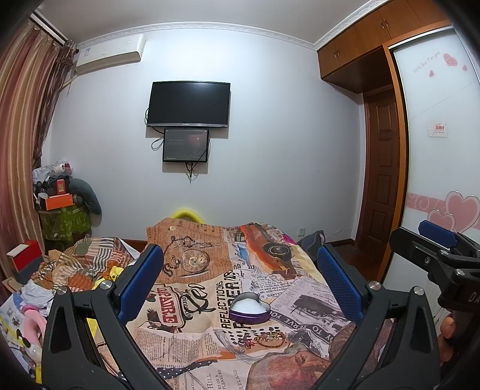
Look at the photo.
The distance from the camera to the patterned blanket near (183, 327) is 13.1in.
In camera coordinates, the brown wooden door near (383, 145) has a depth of 61.4in.
